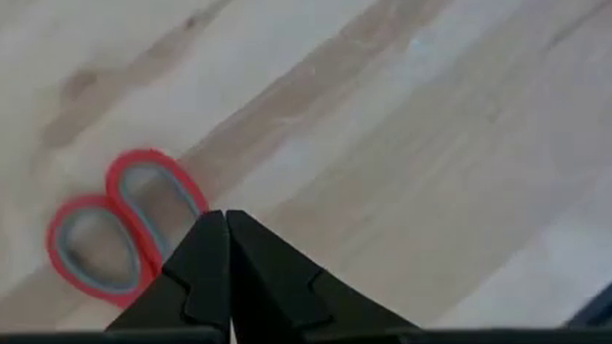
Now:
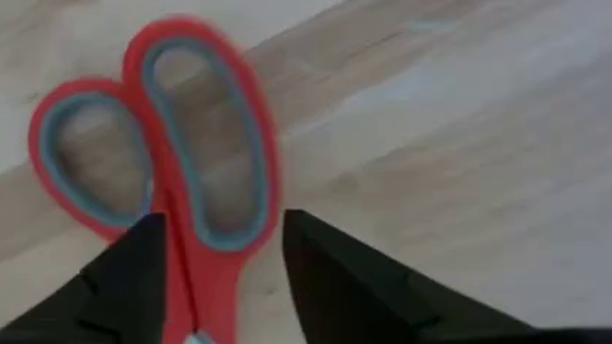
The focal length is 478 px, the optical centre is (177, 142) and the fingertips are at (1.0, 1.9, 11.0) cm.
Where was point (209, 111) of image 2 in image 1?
[164, 200]
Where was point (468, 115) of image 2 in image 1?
[323, 169]
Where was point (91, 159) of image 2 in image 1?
[92, 250]
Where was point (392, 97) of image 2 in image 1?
[274, 168]
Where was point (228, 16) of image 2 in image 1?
[163, 138]
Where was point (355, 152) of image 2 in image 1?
[262, 203]
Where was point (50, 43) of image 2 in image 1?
[49, 176]
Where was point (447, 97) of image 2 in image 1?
[308, 161]
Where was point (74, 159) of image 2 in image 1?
[81, 254]
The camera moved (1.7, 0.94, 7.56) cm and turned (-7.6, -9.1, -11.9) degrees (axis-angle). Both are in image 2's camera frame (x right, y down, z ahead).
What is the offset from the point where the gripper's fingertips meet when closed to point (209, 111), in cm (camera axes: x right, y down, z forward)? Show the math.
In image 1: (164, 200)
Lens distortion: small
With the camera's turn undone = (164, 200) rotated by (7.6, 9.1, 11.9) degrees = (235, 141)
Shift in y = 141 - 111 = 30 px
Pixels from centre = 141 - 142 = -1 px
Depth = (focal length * move down - pixels from centre * move ahead) / shift = (478 * 0.94 - (-1) * 7.56) / 30 = (449.32 - (-7.56)) / 30 = 456.88 / 30 = 15.2 cm
Right of the camera = (x - centre x) * depth / focal length = (209 - 177) * 15.2 / 478 = 1.0 cm
Down from the camera = (y - centre y) * depth / focal length = (111 - 142) * 15.2 / 478 = -1.0 cm
From the fingertips = (right, down, depth) - fingertips = (1.0, -1.0, 15.2) - (1.0, 1.9, 11.0) = (0.0, -2.9, 4.2) cm
Is that point where the fingertips would close? no
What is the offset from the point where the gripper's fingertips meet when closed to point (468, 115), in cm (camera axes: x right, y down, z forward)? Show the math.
In image 1: (323, 169)
Lens distortion: small
With the camera's turn undone = (323, 169) rotated by (7.6, 9.1, 11.9) degrees = (407, 145)
Shift in x = 407 - 468 = -61 px
Pixels from centre = 407 - 177 = 230 px
Depth = (focal length * move right - pixels from centre * move ahead) / shift = (478 * 1.7 - 230 * 7.56) / (-61) = (812.6 - 1738.8) / (-61) = -926.2 / (-61) = 15.2 cm
Right of the camera ~ 9.4 cm
Down from the camera ~ -0.9 cm
From the fingertips = (right, down, depth) - fingertips = (9.4, -0.9, 15.2) - (1.0, 1.9, 11.0) = (8.4, -2.8, 4.2) cm
Is that point where the fingertips would close? no
